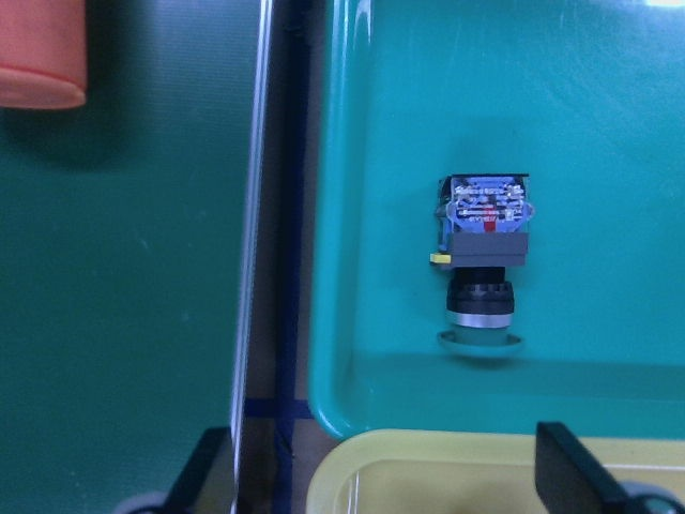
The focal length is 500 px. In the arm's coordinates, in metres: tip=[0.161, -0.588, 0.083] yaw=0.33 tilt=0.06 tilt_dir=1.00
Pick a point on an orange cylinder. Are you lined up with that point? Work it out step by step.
Orange cylinder: pixel (41, 31)
Going straight down, the gripper lands at: (361, 361)
Offset right in the image ≈ -0.099 m
Offset up in the image ≈ 0.129 m
Image right, in the arm's axes = (cos(yaw), sin(yaw)) = (cos(0.33), sin(0.33)) = (0.946, 0.324)
Image up, in the arm's axes = (-sin(yaw), cos(yaw)) = (-0.324, 0.946)
Move = offset right × image right + offset up × image up = -0.099 × (0.946, 0.324) + 0.129 × (-0.324, 0.946) = (-0.135, 0.090) m
Goal = tip + move = (0.161, -0.588) + (-0.135, 0.090) = (0.026, -0.498) m
Length of the move = √((-0.135)² + 0.090²) = 0.162 m
Lined up (within 0.02 m)? 0.162 ≥ 0.02, so no
